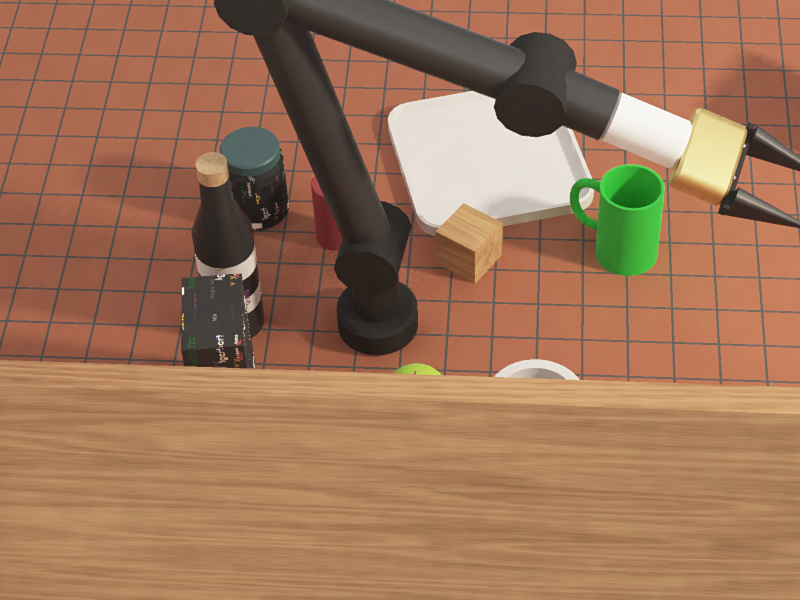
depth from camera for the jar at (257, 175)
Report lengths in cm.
193 cm.
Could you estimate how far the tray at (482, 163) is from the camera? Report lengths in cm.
205 cm.
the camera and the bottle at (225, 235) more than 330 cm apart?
Nope.
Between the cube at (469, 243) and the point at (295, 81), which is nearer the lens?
The point at (295, 81).
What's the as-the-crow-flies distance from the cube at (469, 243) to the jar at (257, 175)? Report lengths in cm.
23 cm.
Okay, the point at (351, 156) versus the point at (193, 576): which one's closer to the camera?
The point at (193, 576).
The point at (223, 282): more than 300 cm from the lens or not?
Nope.
